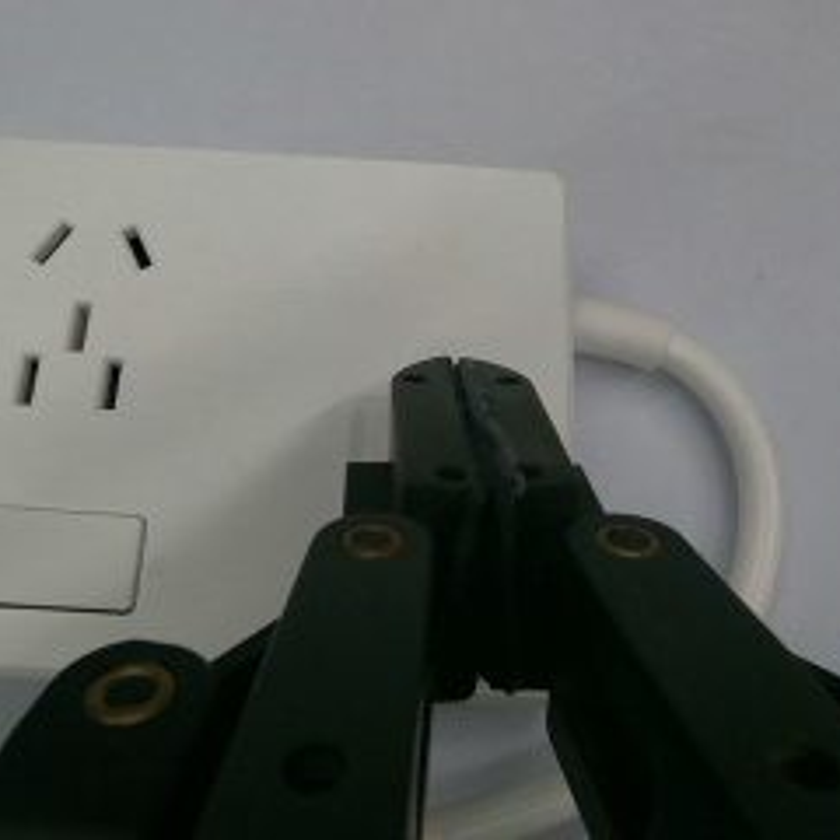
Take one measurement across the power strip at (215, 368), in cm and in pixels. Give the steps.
True size ~ 7.9 cm
Endpoints: (200, 648), (228, 156)
Apparent size = sqrt((228 - 200)**2 + (648 - 156)**2) = 493 px
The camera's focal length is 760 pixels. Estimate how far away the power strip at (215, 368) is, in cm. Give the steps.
Depth = focal length * true size / apparent size = 760 * 7.9 / 493 = 12.2 cm
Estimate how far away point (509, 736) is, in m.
0.122
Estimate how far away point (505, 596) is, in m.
0.081
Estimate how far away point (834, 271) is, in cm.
15.0
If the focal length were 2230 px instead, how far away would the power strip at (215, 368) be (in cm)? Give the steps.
Depth = focal length * true size / apparent size = 2230 * 7.9 / 493 = 35.7 cm
